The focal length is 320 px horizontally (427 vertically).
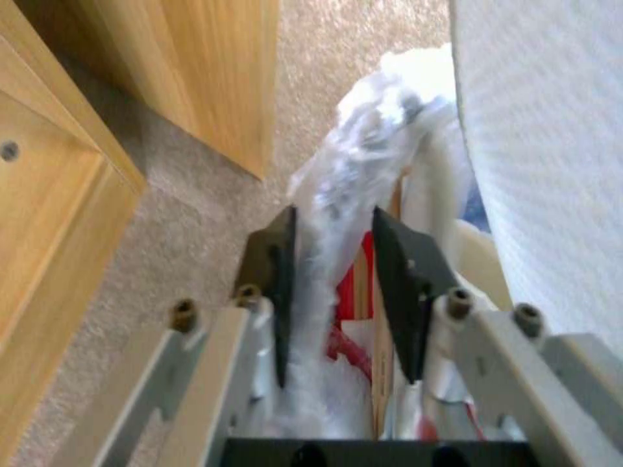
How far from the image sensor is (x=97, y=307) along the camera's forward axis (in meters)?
0.353

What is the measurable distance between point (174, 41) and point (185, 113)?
106 mm

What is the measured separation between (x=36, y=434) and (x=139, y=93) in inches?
11.72

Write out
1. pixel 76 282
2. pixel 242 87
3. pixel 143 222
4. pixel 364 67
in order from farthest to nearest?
pixel 364 67
pixel 143 222
pixel 76 282
pixel 242 87

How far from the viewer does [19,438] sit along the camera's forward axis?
314 mm

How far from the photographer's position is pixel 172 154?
39.9 centimetres

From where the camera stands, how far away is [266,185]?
411mm

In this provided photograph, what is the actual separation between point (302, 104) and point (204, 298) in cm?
23.4

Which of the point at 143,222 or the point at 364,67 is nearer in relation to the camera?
the point at 143,222

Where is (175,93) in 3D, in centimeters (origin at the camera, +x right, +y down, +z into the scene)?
(-14.2, -11.2, 33.8)

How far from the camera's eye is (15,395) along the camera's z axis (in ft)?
0.951

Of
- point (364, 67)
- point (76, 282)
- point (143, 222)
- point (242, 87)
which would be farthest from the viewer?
point (364, 67)

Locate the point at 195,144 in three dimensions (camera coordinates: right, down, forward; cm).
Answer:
(-14.6, -8.6, 40.5)

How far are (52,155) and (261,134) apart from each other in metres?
0.191

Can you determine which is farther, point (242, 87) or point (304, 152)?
point (304, 152)

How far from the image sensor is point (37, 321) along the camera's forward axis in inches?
11.26

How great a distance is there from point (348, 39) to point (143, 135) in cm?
30.5

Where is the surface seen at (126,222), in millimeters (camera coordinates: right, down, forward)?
(-214, -10, 372)

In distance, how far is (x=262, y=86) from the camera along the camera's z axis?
0.255 meters

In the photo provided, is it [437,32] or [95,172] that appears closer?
[95,172]

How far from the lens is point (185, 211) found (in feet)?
1.273

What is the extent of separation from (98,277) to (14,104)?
14.5 cm

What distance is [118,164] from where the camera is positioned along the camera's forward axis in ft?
1.056
